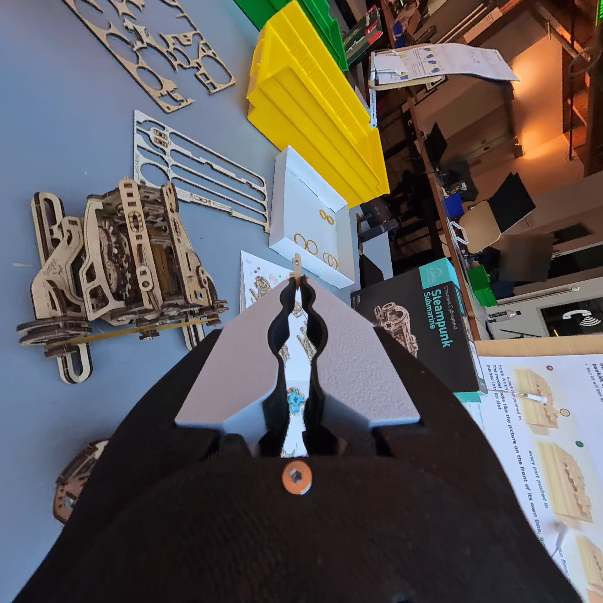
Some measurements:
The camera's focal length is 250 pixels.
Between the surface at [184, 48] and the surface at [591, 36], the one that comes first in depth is the surface at [184, 48].
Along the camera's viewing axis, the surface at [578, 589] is 25 centimetres out.
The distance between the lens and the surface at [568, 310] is 325 centimetres.
